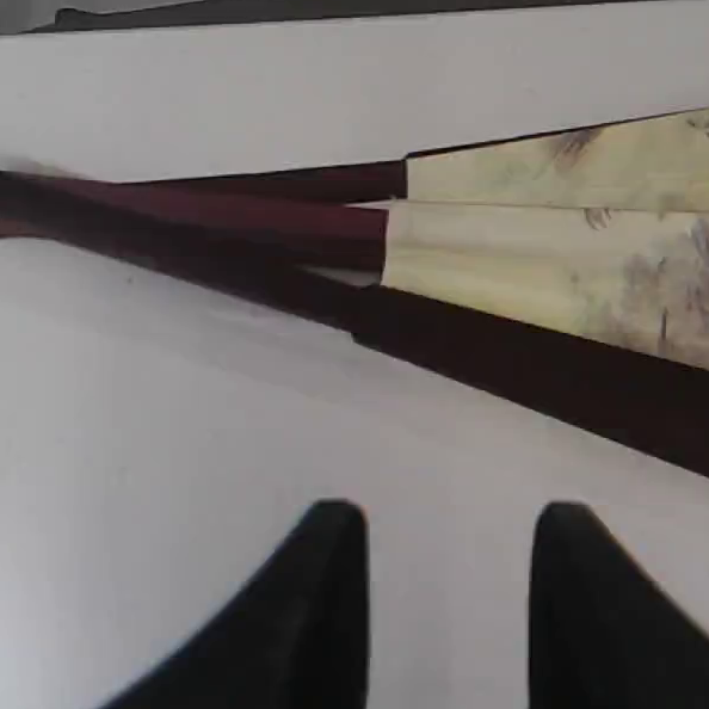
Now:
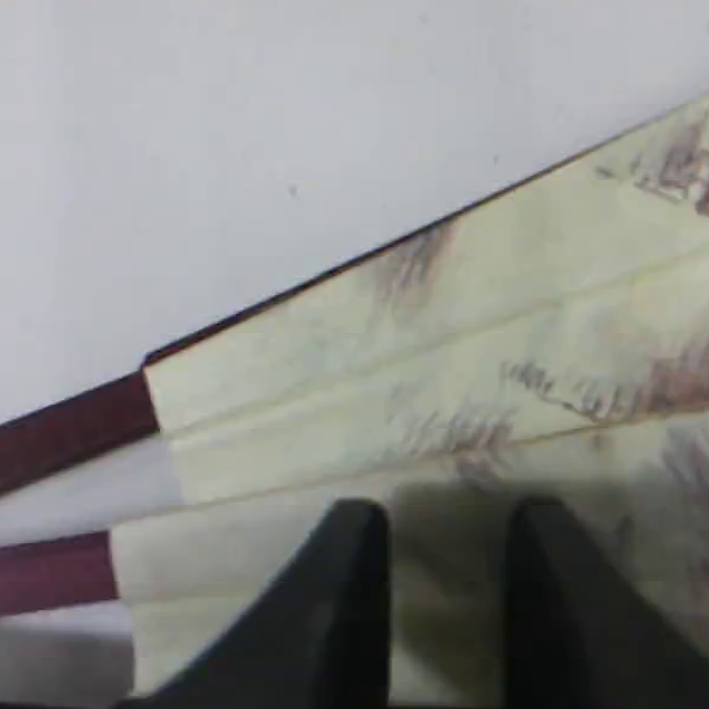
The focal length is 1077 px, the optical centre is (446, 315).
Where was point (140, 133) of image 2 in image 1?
[344, 136]
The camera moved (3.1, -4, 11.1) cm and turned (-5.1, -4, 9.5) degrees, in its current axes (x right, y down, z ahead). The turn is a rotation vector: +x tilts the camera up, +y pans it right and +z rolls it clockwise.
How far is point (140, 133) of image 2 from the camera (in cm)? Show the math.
In image 1: (344, 136)
Lens distortion: small
With the camera's turn undone = (344, 136) rotated by (5.1, 4, -9.5) degrees = (382, 51)
Parallax in x = 382 − 140 = 242 px
Pixels from centre = 382 − 446 = -64 px
Depth = (focal length × move right − pixels from centre × move ahead) / parallax = (1077 × 3.1 − (-64) × 11.1) / 242 = (3338.7 − (-710.4)) / 242 = 4049.1 / 242 = 16.7 cm
